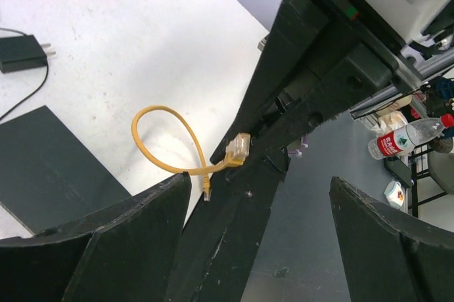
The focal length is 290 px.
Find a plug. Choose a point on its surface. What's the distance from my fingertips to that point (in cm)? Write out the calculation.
Where the fingertips would meet: at (258, 180), depth: about 14.9 cm
Plug: at (19, 55), depth: about 35.0 cm
Ahead = object depth - fingertip depth = 35.0 - 14.9 = 20.1 cm
Right of the fingertips: about -30.5 cm
Down from the fingertips: about -13.2 cm
Total distance = sqrt(ahead^2 + right^2 + down^2) = sqrt(20.1^2 + (-30.5)^2 + (-13.2)^2) = 38.8 cm
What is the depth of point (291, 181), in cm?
59.8
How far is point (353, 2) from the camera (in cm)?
12.8
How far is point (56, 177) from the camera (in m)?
0.329
